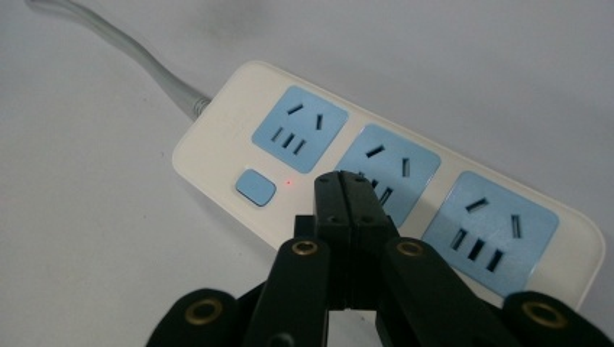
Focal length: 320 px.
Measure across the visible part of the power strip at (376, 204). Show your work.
True span ≈ 16.4 cm
Edge pixels: (197, 120), (581, 301)
Span in the image = √((581 − 197)² + (301 − 120)²) = 425 px
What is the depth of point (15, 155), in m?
0.223
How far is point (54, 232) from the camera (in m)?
0.190
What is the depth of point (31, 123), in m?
0.230
